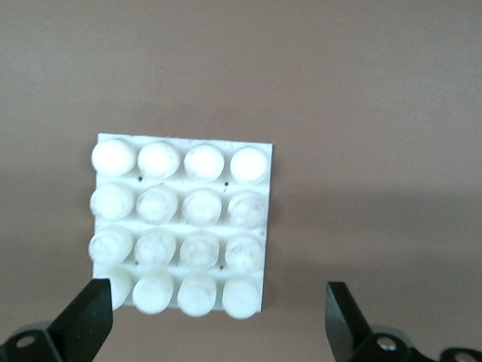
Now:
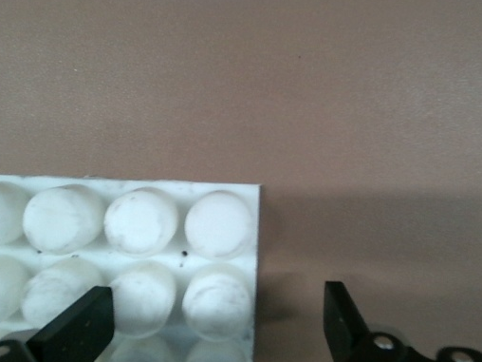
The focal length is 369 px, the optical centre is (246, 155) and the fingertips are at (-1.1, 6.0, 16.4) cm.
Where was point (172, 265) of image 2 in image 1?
[219, 190]
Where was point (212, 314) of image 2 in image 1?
[244, 214]
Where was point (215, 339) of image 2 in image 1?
[245, 230]
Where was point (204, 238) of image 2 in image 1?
[240, 172]
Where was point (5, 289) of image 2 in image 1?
[127, 198]
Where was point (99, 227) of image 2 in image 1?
[179, 165]
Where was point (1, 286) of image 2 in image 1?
[125, 197]
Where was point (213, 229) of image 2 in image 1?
[246, 167]
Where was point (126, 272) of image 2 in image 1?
[195, 191]
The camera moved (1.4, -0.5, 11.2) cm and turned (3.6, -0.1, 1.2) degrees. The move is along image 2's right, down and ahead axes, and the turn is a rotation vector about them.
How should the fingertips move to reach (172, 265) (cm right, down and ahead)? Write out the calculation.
Same point in image 1: (219, 190)
Lens distortion: small
With the camera's turn undone = (219, 190) rotated by (-3.6, 0.1, -1.2) degrees = (220, 214)
Parallax in y = 214 - 265 = -51 px
Pixels from centre = 214 - 155 = 59 px
Depth = (focal length × move down - pixels from centre × move ahead) / parallax = (369 × (-0.5) - 59 × 11.2) / (-51) = (-184.5 - 660.8) / (-51) = -845.3 / (-51) = 16.6 cm
Right of the camera = (x - centre x) × depth / focal length = (172 - 246) × 16.6 / 369 = -3.3 cm
Down from the camera = (y - centre y) × depth / focal length = (265 - 155) × 16.6 / 369 = 4.9 cm
Offset = (right, down, depth) - fingertips = (-3.3, 4.9, 16.6) - (-1.1, 6.0, 16.4) = (-2.2, -1.1, 0.2) cm
Between the fingers? maybe
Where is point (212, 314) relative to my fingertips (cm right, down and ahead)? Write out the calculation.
Same point in image 1: (244, 214)
Lens distortion: small
With the camera's turn undone = (244, 214) rotated by (-3.6, 0.1, -1.2) degrees = (246, 238)
Parallax in y = 238 - 314 = -76 px
Pixels from centre = 238 - 155 = 83 px
Depth = (focal length × move down - pixels from centre × move ahead) / parallax = (369 × (-0.5) - 83 × 11.2) / (-76) = (-184.5 - 929.6) / (-76) = -1114.1 / (-76) = 14.7 cm
Right of the camera = (x - centre x) × depth / focal length = (212 - 246) × 14.7 / 369 = -1.4 cm
Down from the camera = (y - centre y) × depth / focal length = (314 - 155) × 14.7 / 369 = 6.3 cm
Offset = (right, down, depth) - fingertips = (-1.4, 6.3, 14.7) - (-1.1, 6.0, 16.4) = (-0.3, 0.3, -1.7) cm
Between the fingers? yes
